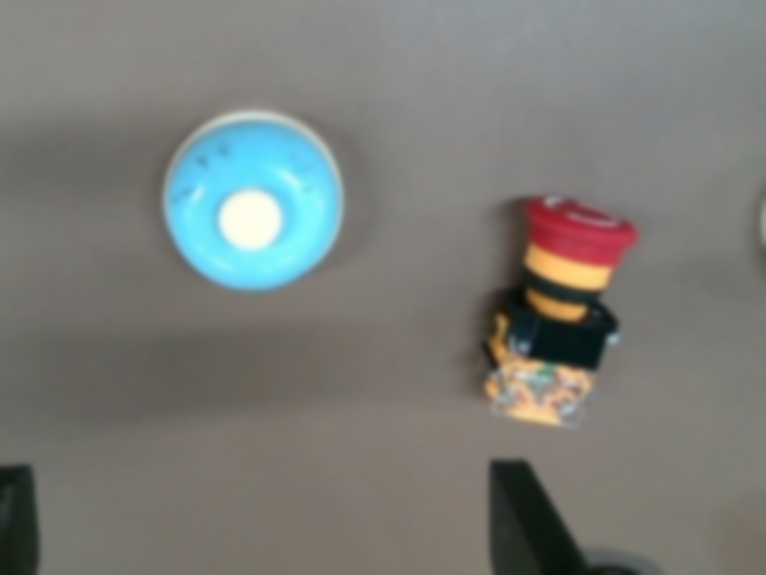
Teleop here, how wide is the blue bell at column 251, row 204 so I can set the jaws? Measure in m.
0.059 m
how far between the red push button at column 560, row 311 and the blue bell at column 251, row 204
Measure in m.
0.114 m
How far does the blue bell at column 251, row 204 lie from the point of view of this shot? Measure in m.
0.244 m
